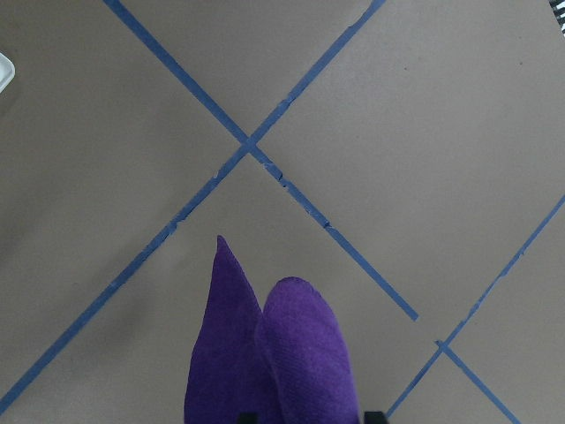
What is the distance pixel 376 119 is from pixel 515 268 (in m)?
0.324

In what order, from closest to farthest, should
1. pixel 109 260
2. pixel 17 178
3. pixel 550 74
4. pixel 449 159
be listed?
pixel 17 178
pixel 109 260
pixel 449 159
pixel 550 74

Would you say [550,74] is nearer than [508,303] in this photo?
Yes

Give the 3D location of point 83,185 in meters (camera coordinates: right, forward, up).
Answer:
(-0.175, 0.359, 0.025)

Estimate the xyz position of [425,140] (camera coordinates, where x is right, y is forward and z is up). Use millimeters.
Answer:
(169, 486, 88)

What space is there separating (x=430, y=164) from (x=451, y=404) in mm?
360

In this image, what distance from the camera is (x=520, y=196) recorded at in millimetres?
564

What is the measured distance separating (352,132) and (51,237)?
31.2cm

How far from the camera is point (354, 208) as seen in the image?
1.538 feet

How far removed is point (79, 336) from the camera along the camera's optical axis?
1.262ft

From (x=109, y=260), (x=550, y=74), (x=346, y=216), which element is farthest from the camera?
(x=550, y=74)

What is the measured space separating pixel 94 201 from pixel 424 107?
367mm

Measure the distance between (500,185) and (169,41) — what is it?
1.466 ft

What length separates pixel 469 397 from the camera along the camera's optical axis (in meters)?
0.612

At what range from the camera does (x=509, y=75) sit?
513mm

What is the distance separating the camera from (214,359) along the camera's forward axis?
238 mm

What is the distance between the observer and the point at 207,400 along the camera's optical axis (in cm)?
22.1

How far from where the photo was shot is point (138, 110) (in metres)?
0.364

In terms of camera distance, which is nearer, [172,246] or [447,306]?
[172,246]

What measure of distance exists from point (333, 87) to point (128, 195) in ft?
0.758

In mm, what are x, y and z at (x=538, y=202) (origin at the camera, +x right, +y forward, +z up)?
(361, 580, 17)

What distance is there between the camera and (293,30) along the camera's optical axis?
400 millimetres

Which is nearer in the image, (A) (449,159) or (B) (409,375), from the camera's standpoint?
(A) (449,159)
